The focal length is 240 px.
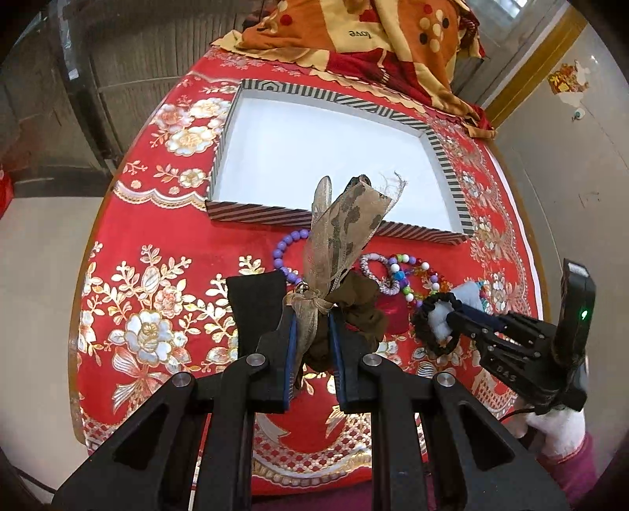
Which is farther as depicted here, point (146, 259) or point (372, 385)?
point (146, 259)

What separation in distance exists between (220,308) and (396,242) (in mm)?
209

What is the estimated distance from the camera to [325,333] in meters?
0.119

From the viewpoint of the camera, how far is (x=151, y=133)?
233 mm

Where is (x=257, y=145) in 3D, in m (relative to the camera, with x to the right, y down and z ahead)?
(-0.067, -0.140, 0.275)

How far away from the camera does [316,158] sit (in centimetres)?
29.0

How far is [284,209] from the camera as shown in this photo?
21.1 cm

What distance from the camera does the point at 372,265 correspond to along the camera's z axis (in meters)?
0.259

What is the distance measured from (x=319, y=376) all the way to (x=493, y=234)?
1.288 feet

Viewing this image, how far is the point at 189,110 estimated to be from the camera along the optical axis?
272mm

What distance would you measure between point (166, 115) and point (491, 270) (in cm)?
55.1

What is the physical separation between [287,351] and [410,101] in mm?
592

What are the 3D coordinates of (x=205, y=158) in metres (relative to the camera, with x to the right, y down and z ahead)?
(-0.127, -0.118, 0.253)

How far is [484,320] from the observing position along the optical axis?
193mm

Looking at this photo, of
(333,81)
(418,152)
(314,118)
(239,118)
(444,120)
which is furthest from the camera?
(444,120)

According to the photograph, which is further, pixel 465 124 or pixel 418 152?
pixel 465 124

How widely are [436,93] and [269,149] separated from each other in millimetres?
501

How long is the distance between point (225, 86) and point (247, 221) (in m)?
0.276

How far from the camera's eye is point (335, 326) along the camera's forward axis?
10.2 cm

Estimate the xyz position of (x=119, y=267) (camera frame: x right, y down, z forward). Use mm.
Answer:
(-189, 10, 184)

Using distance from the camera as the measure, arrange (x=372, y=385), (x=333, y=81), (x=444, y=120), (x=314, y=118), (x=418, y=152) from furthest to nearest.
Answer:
(x=444, y=120) → (x=333, y=81) → (x=418, y=152) → (x=314, y=118) → (x=372, y=385)

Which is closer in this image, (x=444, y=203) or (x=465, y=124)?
(x=444, y=203)

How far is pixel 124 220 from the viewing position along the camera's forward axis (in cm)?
19.7
